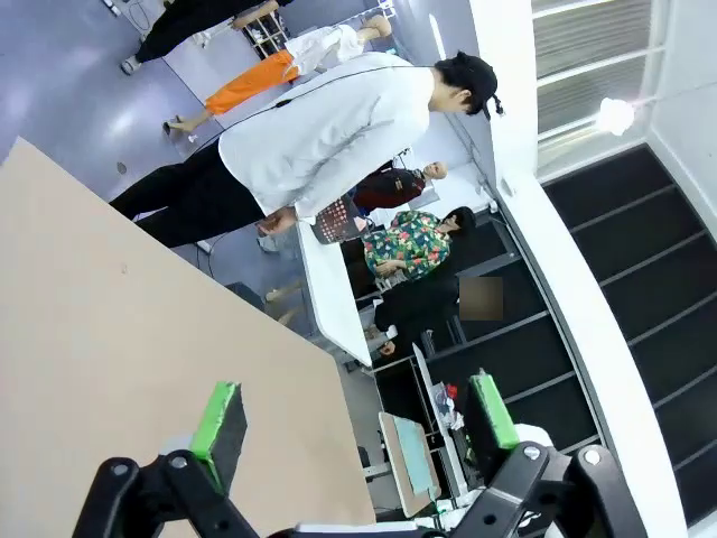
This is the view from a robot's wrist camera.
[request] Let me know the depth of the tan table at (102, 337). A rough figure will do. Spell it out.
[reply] forty-seven centimetres
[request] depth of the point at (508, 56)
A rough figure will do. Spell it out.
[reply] two hundred ninety-nine centimetres
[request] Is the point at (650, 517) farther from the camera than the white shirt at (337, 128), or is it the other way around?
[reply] the point at (650, 517)
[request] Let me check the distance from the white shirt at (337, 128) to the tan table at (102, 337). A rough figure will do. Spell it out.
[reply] ninety-three centimetres
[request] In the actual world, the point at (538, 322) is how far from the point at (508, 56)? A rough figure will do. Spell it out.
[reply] two hundred sixty-eight centimetres
